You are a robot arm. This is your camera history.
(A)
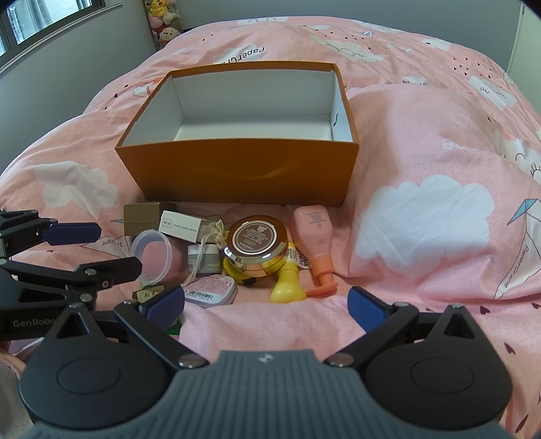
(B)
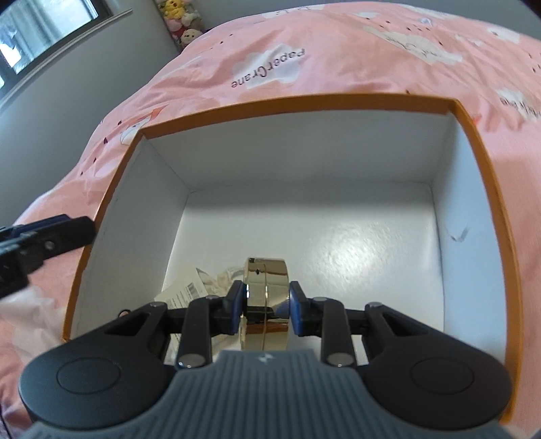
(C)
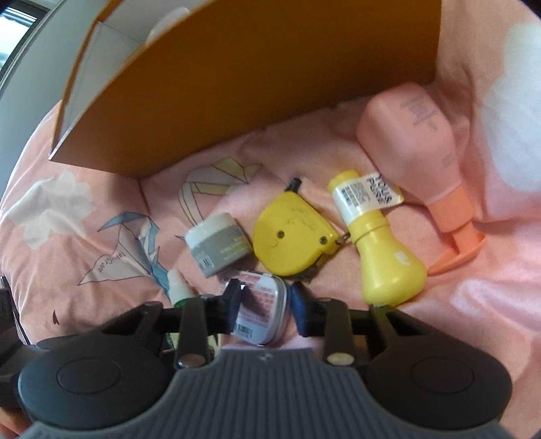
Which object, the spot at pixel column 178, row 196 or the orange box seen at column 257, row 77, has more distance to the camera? the spot at pixel column 178, row 196
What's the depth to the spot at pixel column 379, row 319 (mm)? 75mm
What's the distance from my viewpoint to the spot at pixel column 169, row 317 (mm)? 86mm
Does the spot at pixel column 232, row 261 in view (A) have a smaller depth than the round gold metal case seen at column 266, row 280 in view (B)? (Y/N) N
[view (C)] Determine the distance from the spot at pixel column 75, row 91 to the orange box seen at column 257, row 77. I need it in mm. 206mm
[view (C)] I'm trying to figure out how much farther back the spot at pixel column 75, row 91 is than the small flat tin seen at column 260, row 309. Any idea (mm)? 31mm
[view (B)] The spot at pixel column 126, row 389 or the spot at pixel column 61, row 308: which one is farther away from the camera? the spot at pixel column 61, row 308
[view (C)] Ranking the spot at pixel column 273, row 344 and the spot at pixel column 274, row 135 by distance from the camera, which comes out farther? the spot at pixel column 274, row 135
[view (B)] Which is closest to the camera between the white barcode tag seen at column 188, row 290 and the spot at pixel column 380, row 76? the white barcode tag seen at column 188, row 290
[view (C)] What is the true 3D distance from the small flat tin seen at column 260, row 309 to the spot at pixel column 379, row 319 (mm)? 85mm
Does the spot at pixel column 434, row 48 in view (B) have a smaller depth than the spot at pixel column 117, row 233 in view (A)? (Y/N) N
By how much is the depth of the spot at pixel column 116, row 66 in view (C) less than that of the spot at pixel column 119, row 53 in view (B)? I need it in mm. 931mm
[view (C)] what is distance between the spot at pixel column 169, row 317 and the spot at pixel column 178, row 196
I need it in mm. 160mm
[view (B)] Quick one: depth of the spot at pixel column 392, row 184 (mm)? 243mm
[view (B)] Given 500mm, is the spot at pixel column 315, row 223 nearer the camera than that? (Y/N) Y
